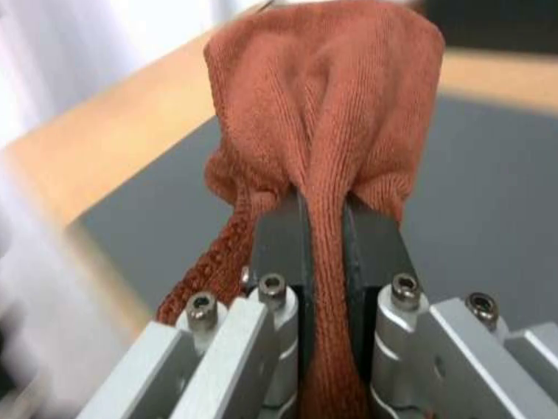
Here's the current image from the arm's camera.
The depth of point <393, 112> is 14.2 cm.
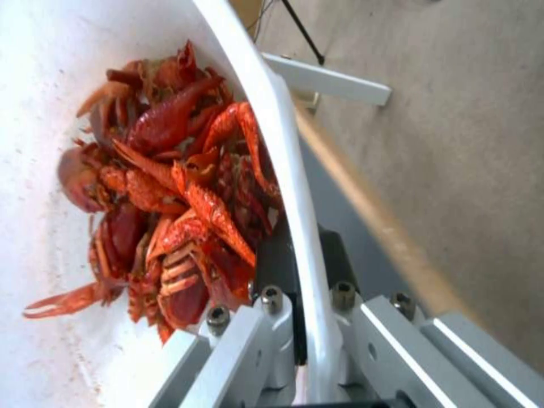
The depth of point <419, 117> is 122.0 cm.
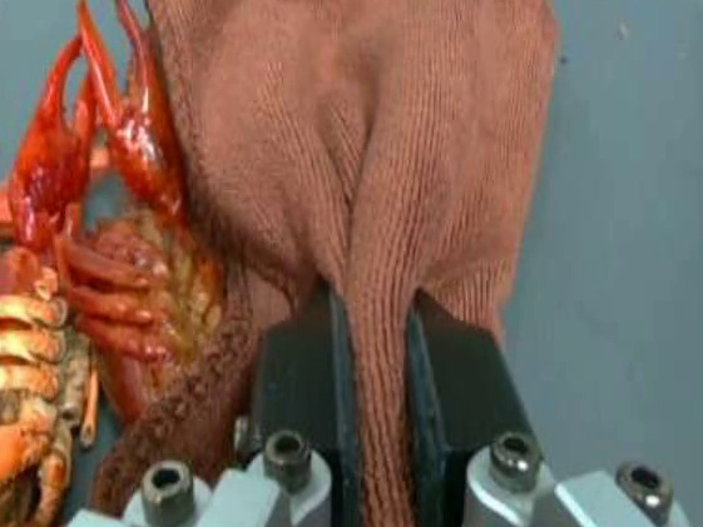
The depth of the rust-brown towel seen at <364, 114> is 14.6 cm.
